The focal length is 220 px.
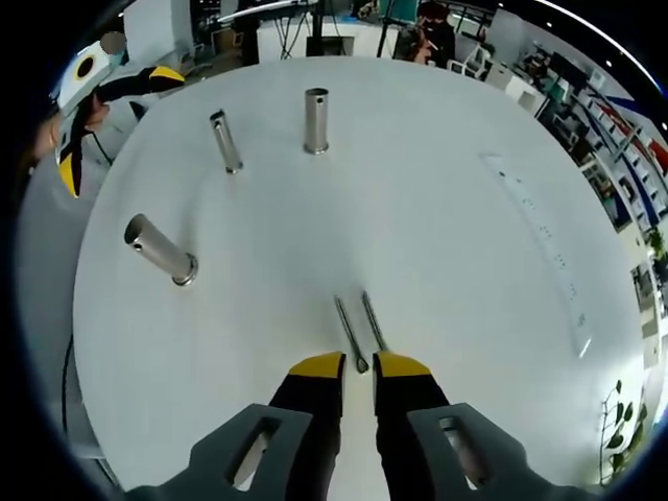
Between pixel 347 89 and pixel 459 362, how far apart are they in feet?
1.245

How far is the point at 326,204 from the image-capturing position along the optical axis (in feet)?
0.567

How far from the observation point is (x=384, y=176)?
0.193 m

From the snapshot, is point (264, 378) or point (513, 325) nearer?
point (264, 378)

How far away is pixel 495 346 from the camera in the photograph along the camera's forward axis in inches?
5.32

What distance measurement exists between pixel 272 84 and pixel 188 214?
0.934ft

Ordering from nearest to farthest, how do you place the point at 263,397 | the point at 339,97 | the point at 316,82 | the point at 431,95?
the point at 263,397, the point at 339,97, the point at 316,82, the point at 431,95

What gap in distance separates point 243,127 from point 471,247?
0.279 m

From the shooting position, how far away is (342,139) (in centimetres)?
21.3

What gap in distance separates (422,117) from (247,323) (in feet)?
1.060

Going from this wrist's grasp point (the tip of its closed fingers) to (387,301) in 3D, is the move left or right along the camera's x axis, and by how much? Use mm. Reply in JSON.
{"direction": "right", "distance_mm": 22}

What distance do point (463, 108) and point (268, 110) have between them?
0.351 metres

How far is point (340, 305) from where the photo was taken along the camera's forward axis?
14.0 centimetres

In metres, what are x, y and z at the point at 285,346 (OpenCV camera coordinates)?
(-0.039, 0.057, 0.125)

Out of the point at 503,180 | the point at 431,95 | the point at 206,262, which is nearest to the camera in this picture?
the point at 206,262

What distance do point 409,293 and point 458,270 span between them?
0.159ft

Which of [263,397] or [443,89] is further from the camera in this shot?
[443,89]

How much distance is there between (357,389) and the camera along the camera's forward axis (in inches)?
4.63

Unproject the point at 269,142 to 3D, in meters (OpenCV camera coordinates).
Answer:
(-0.084, -0.119, 0.202)

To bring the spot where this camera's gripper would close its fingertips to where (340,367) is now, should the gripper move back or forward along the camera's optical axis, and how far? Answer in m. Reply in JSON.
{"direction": "back", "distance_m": 0.036}

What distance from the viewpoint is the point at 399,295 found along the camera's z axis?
14.7 cm

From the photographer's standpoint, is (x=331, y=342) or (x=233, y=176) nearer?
(x=331, y=342)

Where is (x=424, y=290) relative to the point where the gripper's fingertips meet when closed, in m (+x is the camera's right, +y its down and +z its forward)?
(0.050, -0.036, 0.025)

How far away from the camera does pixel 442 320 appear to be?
0.141 m

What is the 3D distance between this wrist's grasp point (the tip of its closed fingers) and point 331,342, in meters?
0.017

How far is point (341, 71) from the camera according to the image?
323 millimetres

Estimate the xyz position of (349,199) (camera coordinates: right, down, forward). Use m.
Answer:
(0.000, -0.044, 0.177)
